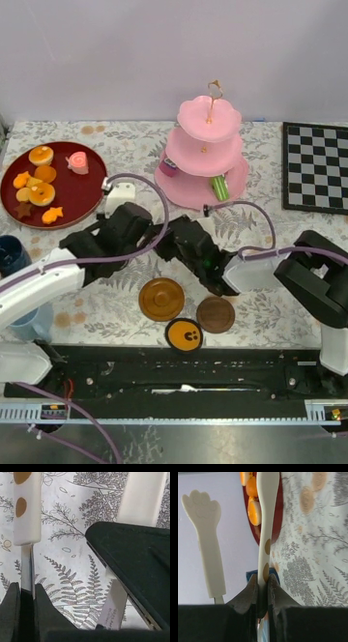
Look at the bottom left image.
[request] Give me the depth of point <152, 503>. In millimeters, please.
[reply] 161 mm
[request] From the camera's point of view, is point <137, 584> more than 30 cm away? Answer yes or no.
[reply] No
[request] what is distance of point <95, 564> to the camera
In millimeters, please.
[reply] 279 mm
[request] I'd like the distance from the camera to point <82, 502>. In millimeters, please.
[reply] 280 mm
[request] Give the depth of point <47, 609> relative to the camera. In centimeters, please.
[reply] 10.3 cm
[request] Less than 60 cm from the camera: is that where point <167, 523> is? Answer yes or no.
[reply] Yes
